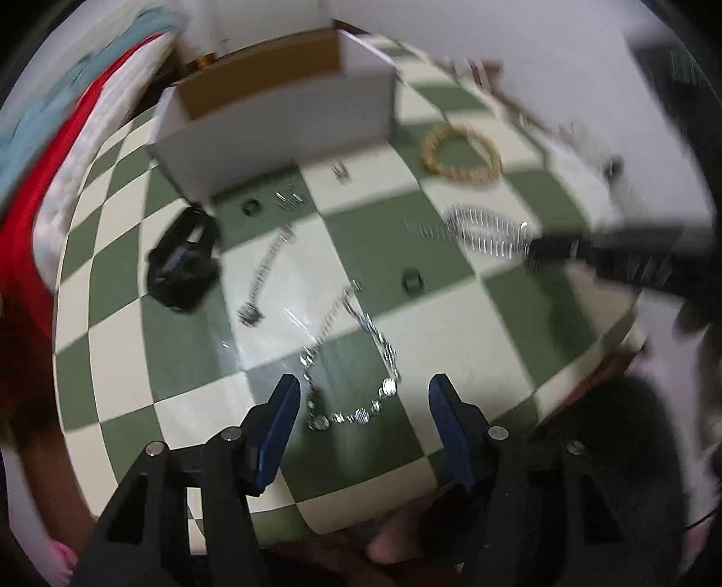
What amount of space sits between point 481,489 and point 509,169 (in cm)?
23.6

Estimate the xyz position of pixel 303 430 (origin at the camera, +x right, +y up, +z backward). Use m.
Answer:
(-0.031, -0.065, -0.133)

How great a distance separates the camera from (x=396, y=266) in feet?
0.534

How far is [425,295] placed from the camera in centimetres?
15.7

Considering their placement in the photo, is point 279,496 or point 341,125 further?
point 341,125

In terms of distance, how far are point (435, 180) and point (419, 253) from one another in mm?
67

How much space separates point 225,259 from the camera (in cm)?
16.4

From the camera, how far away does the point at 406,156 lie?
19.3 cm

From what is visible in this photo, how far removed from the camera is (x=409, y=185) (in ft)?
0.601

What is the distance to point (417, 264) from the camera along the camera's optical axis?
163 millimetres

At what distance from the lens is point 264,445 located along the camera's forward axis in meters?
0.072

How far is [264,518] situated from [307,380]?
3.46 inches

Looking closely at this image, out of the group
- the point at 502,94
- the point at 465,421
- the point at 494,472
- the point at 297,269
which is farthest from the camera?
the point at 502,94

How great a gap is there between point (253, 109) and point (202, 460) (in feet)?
0.598

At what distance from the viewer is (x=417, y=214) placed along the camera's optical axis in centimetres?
17.5

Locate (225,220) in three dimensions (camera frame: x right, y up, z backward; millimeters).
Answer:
(-99, 61, -174)
